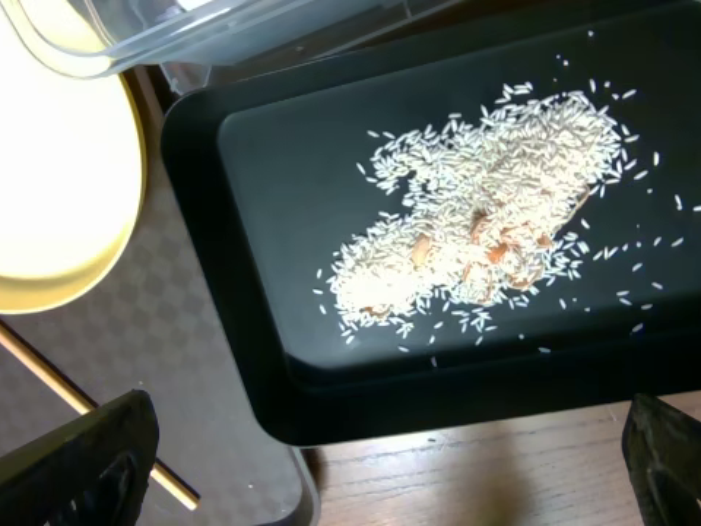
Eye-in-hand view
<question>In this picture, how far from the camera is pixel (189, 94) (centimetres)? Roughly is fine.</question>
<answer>21 centimetres or so.</answer>
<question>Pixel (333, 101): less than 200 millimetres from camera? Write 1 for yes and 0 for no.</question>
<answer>0</answer>
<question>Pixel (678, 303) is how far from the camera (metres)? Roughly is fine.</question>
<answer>Maybe 0.24 metres.</answer>
